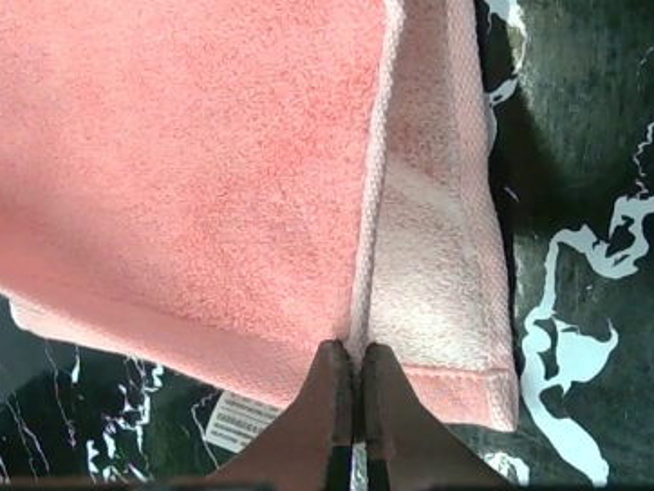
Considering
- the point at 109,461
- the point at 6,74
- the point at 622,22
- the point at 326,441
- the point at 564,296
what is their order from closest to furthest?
the point at 326,441 → the point at 622,22 → the point at 564,296 → the point at 6,74 → the point at 109,461

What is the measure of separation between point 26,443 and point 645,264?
1.124 feet

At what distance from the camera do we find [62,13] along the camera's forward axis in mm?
219

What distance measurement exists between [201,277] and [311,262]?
40 millimetres

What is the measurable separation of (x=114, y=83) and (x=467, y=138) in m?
0.110

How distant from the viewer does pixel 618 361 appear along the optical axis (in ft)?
0.541

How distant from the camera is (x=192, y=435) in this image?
0.937ft

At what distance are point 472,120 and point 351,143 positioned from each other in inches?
1.22

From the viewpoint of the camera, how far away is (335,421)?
0.099m

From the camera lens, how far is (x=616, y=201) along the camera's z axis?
0.152m

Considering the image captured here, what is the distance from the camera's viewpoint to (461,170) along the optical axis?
167mm

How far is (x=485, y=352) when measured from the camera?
0.176 meters

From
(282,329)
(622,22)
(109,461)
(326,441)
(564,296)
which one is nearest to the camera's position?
(326,441)

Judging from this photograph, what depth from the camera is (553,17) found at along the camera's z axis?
0.147 m

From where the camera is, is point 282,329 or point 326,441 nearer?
point 326,441

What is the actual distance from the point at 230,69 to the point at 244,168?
26mm

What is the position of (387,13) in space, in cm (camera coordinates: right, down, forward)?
(1.4, -5.2, 16.1)

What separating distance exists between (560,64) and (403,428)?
93 millimetres

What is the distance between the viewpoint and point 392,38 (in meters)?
0.160

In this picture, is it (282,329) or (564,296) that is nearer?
(564,296)

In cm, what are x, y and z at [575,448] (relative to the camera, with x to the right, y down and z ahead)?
(6.5, 5.3, 18.0)

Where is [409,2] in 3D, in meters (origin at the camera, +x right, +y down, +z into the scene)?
(0.019, -0.054, 0.159)

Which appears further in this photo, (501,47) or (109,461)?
(109,461)
